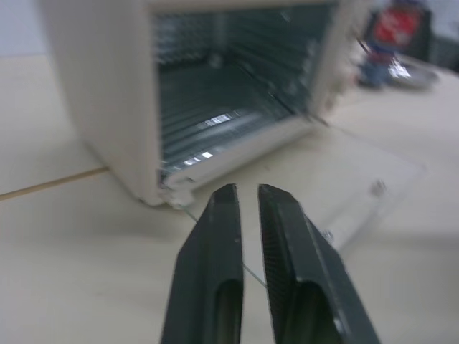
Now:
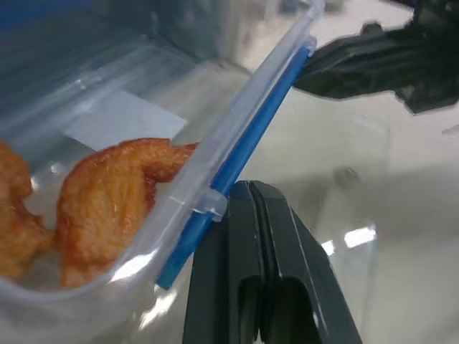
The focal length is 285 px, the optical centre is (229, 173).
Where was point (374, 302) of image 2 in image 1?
[383, 240]
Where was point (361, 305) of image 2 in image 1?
[373, 239]
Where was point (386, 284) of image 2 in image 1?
[394, 235]
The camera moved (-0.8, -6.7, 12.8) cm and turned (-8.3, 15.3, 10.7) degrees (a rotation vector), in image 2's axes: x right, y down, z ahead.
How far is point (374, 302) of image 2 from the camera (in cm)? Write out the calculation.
Same point in image 1: (383, 240)
Lens distortion: small
With the camera's turn undone = (383, 240) rotated by (8.3, -15.3, -10.7) degrees = (299, 174)
Parallax in y = 174 - 302 = -128 px
Pixels from centre = 174 - 173 = 1 px
Depth = (focal length * move down - pixels from centre * move ahead) / parallax = (285 * (-6.7) - 1 * 12.8) / (-128) = (-1909.5 - 12.8) / (-128) = -1922.3 / (-128) = 15.0 cm
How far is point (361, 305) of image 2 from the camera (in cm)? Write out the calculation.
Same point in image 1: (373, 239)
Lens distortion: small
With the camera's turn undone = (373, 239) rotated by (8.3, -15.3, -10.7) degrees = (291, 175)
Parallax in y = 175 - 305 = -130 px
Pixels from centre = 175 - 173 = 2 px
Depth = (focal length * move down - pixels from centre * move ahead) / parallax = (285 * (-6.7) - 2 * 12.8) / (-130) = (-1909.5 - 25.6) / (-130) = -1935.1 / (-130) = 14.9 cm
